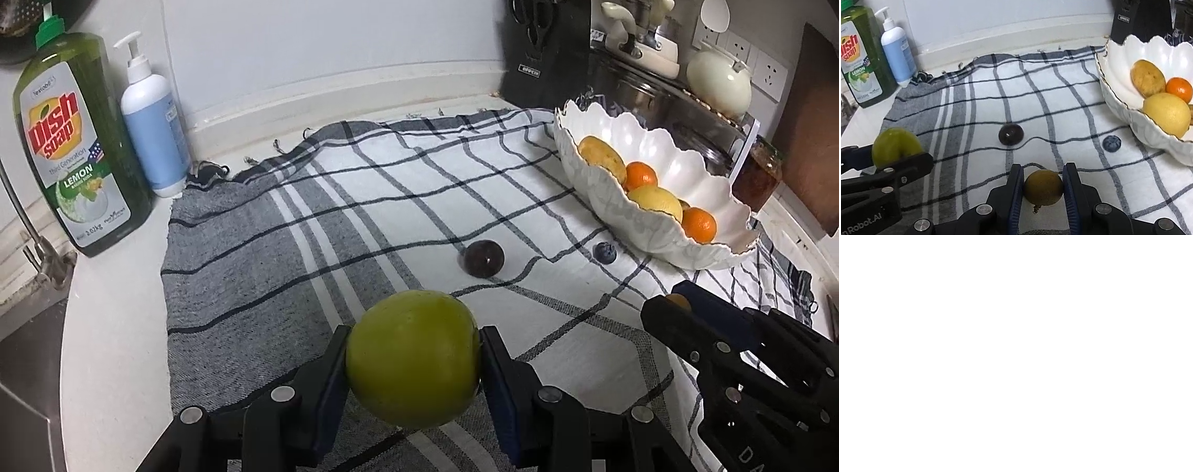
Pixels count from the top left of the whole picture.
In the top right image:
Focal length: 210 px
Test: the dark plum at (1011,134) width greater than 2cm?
yep
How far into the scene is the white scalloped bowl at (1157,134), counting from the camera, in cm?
It's 16.5cm away.
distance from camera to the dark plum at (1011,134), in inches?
Around 9.4in.
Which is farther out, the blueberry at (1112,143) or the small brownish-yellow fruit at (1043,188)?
The blueberry is further.
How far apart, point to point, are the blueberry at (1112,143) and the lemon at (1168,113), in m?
It comes to 0.071m.
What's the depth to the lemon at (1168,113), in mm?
192mm or so.
